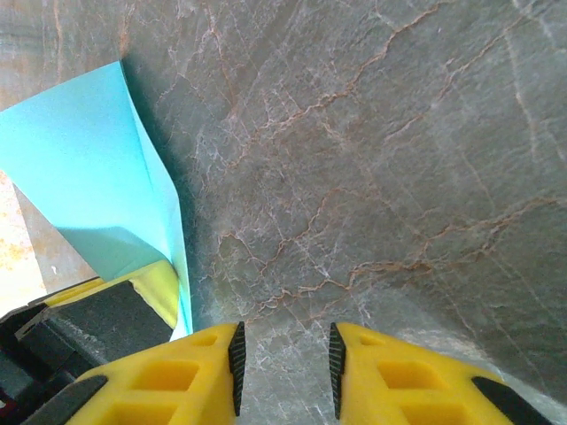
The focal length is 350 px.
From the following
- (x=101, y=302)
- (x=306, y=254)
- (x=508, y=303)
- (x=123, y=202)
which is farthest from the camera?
(x=123, y=202)

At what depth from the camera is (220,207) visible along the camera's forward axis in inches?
6.28

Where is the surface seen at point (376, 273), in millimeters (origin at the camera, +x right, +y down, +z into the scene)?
(28, 20, 108)

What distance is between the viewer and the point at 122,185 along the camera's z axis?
196 millimetres

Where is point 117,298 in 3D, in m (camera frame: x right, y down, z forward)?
(-0.080, 0.042, 0.163)

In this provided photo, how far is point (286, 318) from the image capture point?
5.67 inches

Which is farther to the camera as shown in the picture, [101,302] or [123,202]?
[123,202]

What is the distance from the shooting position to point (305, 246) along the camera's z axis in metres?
0.13

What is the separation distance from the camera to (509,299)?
8.3cm

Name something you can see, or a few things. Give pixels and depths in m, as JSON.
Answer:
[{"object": "plane", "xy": [89, 186], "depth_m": 0.191}]

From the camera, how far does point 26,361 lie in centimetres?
14.0

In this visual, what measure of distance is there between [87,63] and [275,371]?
0.755 feet

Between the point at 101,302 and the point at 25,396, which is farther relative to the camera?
the point at 101,302

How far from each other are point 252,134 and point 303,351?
0.295 ft

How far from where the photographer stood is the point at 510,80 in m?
0.07

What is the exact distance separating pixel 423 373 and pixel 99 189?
187 millimetres

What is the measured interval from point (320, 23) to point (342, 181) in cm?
4.7

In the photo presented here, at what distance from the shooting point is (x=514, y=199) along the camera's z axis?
7.7cm
